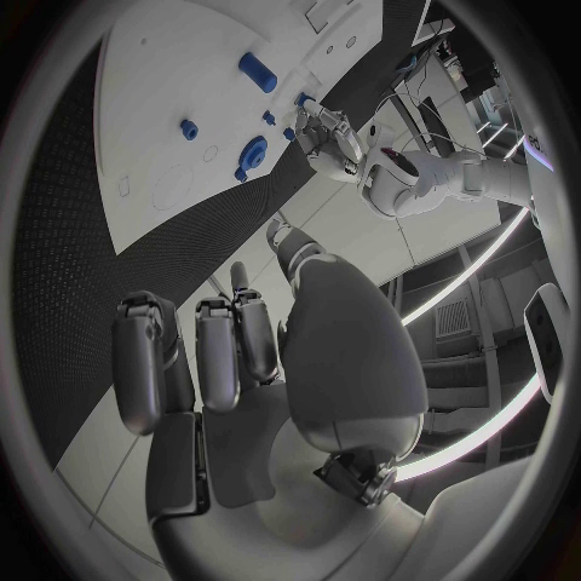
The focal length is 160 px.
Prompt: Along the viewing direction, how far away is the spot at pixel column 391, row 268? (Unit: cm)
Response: 143.3 centimetres.

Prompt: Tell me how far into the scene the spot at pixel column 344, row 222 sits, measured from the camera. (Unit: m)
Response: 1.497 metres.

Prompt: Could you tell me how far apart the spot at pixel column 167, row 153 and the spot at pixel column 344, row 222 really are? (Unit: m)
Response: 1.600 metres.

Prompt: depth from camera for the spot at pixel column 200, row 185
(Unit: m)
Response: 0.218 metres.

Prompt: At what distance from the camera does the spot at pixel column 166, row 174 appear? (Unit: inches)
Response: 5.6 inches.

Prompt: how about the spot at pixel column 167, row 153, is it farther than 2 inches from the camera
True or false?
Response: True.

